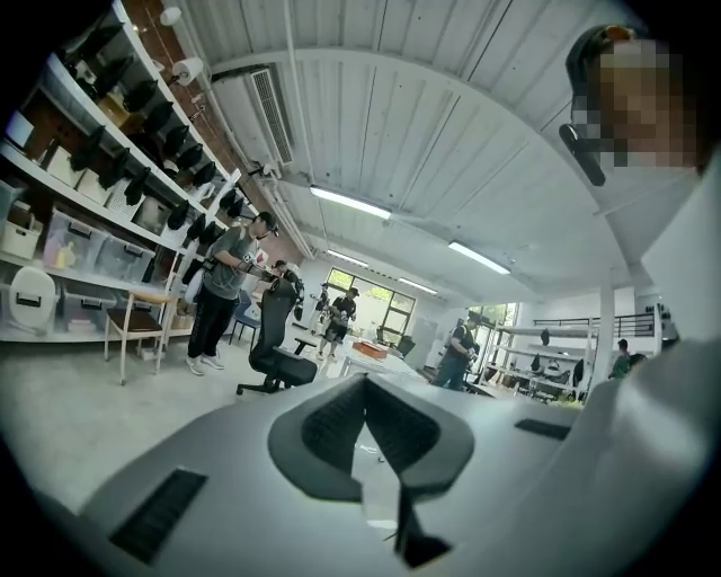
what is distance of the point at (453, 159) to the camera
Roughly is fine. Use a full sentence. Answer: The distance between the camera and the point at (453, 159) comes out to 142 cm.
Quick one: depth of the point at (421, 170)? Roughly is fine. Use a full sentence. Answer: The estimated depth of the point at (421, 170) from the camera is 174 cm.
Would you say the point at (468, 269) or the point at (507, 256) is farther from the camera? Use a full sentence. Answer: In this photo, of the point at (468, 269) and the point at (507, 256), the more distant one is the point at (468, 269).
how far behind the point at (450, 204), depth-wise, is the point at (505, 289)? Roughly is fine. Use a full sentence. Answer: From the camera, the point at (505, 289) is more distant than the point at (450, 204) by 143 cm.
